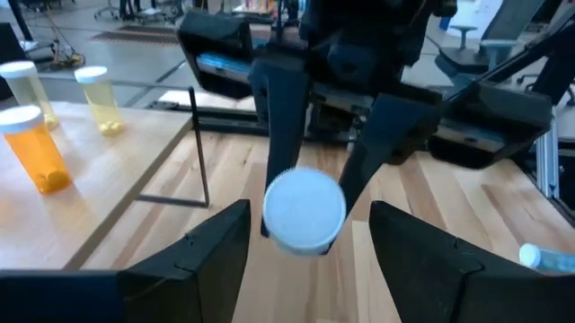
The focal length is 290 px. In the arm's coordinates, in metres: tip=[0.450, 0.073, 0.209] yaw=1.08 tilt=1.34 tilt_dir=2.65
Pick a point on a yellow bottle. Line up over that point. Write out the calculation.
Yellow bottle: pixel (91, 75)
Going straight down, the gripper lands: below the image
Offset right in the image ≈ -0.190 m
Offset up in the image ≈ 0.181 m
Image right, in the arm's axes = (cos(yaw), sin(yaw)) = (cos(1.08), sin(1.08)) = (0.471, 0.882)
Image up, in the arm's axes = (-sin(yaw), cos(yaw)) = (-0.882, 0.471)
Move = offset right · image right + offset up · image up = -0.190 · (0.471, 0.882) + 0.181 · (-0.882, 0.471) = (-0.249, -0.082) m
New position = tip + move = (0.450, 0.073) + (-0.249, -0.082) = (0.201, -0.009) m
Length of the move = √((-0.249)² + (-0.082)²) = 0.262 m
Lined up already (within 0.02 m)? 0.262 ≥ 0.02, so no
